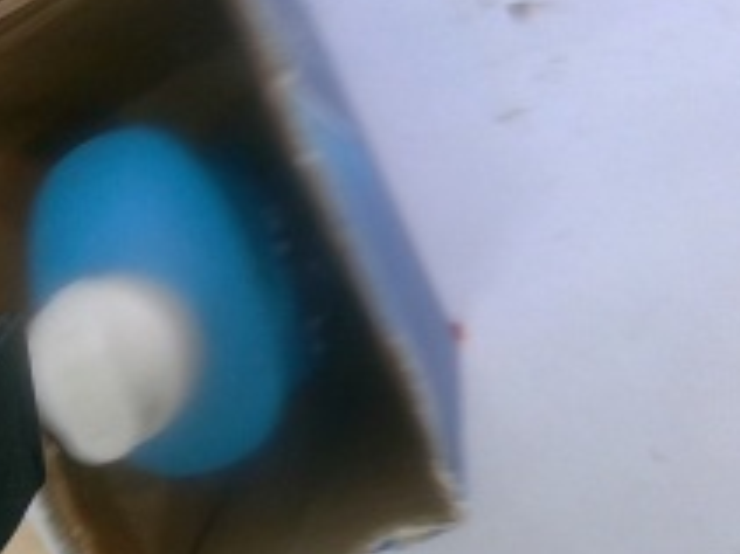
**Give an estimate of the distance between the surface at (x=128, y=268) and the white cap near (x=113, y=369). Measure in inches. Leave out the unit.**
1.3

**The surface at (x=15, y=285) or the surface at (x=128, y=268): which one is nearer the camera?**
surface at (x=128, y=268)

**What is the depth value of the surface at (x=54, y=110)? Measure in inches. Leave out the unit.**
10.5

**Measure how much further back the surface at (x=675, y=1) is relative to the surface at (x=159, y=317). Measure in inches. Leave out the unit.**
6.3

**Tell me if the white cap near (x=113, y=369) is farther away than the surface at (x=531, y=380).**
No.

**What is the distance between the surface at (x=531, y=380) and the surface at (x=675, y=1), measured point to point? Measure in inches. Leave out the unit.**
6.5

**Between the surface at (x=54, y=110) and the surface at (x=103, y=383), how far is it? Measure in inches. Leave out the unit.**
6.4

